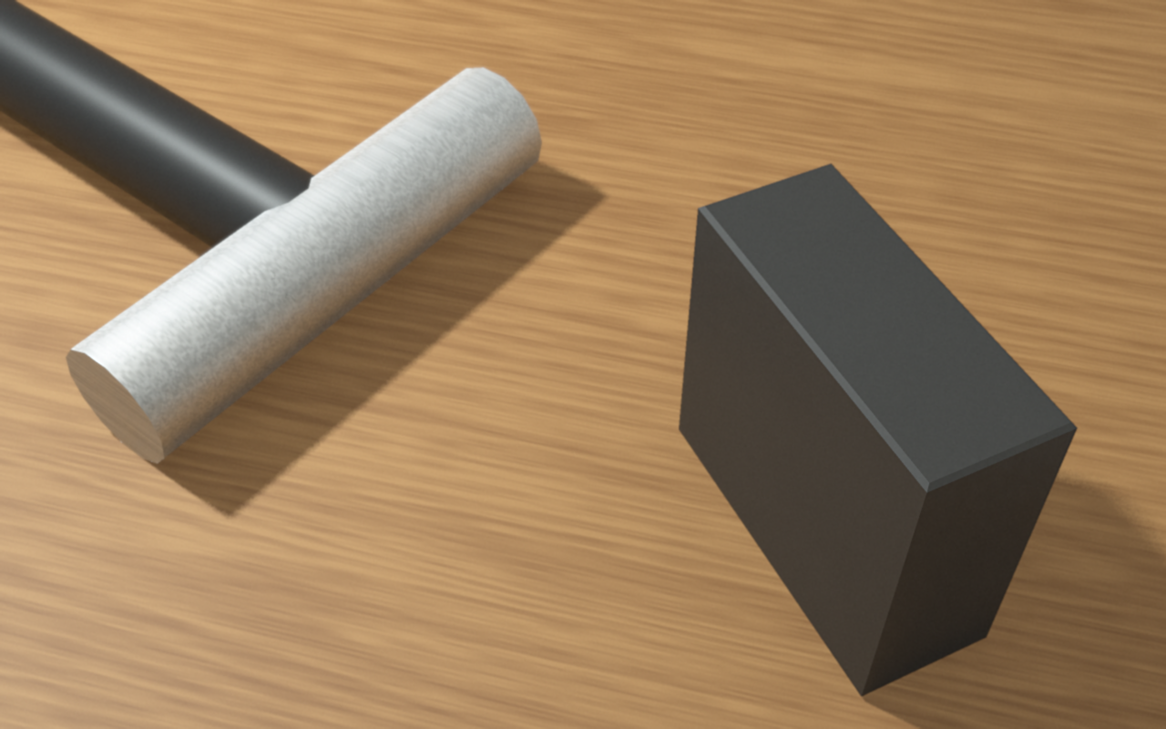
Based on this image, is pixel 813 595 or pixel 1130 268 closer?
pixel 813 595

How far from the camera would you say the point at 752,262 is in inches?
8.55

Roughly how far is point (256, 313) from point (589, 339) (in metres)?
0.069

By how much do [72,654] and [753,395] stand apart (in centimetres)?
12.6

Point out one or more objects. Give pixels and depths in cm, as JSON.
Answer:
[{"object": "box", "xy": [861, 424], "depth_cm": 19.9}]

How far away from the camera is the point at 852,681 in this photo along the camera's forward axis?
234 millimetres

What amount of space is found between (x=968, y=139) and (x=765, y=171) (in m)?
0.052

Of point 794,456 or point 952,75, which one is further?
point 952,75

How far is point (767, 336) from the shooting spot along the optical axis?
0.219 metres

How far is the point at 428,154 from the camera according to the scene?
0.949ft

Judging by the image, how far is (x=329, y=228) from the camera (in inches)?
10.79

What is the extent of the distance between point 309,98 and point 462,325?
0.290 feet

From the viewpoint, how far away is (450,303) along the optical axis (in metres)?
0.295

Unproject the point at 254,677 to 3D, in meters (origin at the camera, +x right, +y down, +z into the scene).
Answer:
(-0.056, 0.054, 0.235)

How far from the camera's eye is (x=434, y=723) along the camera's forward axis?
230 mm

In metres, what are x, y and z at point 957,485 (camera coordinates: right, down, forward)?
(0.052, 0.017, 0.191)

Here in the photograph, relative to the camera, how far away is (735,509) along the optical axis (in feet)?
0.843

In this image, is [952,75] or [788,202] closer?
[788,202]
